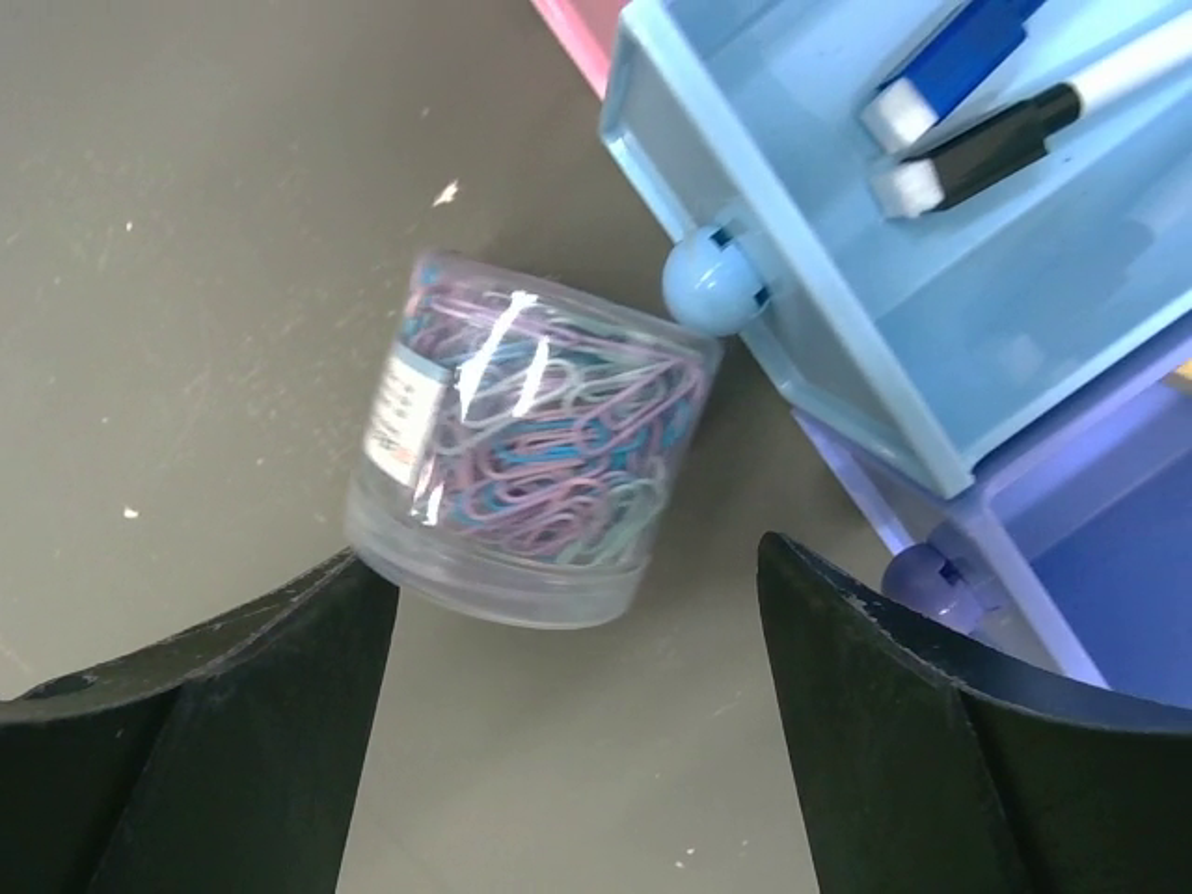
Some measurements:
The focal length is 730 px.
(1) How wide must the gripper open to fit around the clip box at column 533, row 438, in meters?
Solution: 0.053 m.
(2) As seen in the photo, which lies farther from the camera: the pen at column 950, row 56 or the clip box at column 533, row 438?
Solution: The pen.
